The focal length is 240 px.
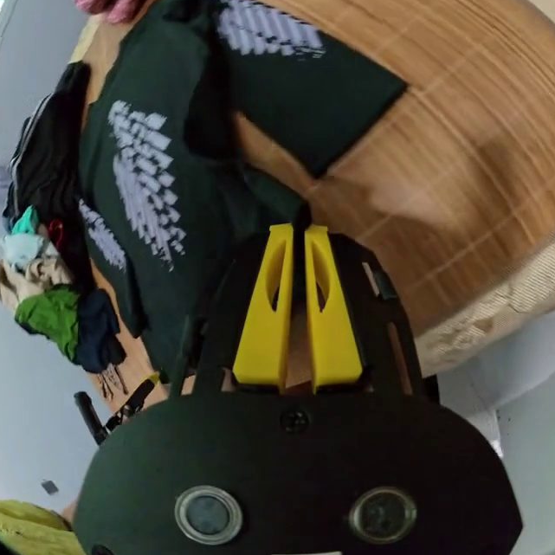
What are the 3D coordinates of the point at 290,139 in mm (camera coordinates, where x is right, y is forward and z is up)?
(14, 266, 169)

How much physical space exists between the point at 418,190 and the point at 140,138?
1.809 feet

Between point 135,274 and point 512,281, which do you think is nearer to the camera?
point 512,281

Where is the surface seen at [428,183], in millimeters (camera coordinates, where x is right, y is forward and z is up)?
(156, 205, 92)

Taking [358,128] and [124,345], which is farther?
[124,345]

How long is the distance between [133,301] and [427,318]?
2.058 ft

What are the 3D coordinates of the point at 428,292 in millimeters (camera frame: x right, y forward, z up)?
(165, 235, -21)

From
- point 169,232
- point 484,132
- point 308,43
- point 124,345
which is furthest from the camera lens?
point 124,345

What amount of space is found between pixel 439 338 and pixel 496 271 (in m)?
0.102

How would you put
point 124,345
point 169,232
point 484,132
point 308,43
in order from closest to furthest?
point 484,132 → point 308,43 → point 169,232 → point 124,345

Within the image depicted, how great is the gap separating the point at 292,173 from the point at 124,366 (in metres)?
0.974

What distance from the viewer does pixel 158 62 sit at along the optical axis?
14.22 inches

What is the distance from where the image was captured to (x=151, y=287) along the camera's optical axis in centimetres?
52.6

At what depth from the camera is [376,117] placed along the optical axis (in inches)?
8.24

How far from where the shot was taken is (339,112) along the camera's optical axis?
22.7cm

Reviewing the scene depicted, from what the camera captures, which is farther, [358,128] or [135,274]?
[135,274]

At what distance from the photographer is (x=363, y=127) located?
220mm

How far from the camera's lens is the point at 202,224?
38.1cm

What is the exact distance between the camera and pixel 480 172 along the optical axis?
171 mm

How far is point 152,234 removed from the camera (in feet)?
1.553

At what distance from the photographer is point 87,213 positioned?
64.5 cm

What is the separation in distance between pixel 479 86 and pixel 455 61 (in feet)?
0.129

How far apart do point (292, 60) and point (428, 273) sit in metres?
0.320
